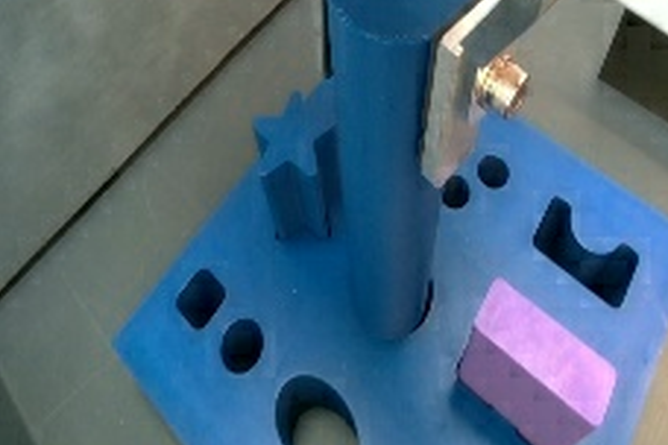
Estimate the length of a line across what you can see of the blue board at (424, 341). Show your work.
Physical size ~ 28.1 cm
Opposite edges: (118, 341), (663, 341)
Size in the image = 663 - 118 = 545 px
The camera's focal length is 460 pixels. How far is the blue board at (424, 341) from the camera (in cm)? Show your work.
Depth = focal length * physical size / size in the image = 460 * 28.1 / 545 = 23.7 cm
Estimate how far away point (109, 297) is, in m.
0.309
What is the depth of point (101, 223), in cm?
33.3
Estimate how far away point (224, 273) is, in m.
0.257
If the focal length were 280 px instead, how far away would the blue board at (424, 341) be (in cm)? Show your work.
Depth = focal length * physical size / size in the image = 280 * 28.1 / 545 = 14.4 cm
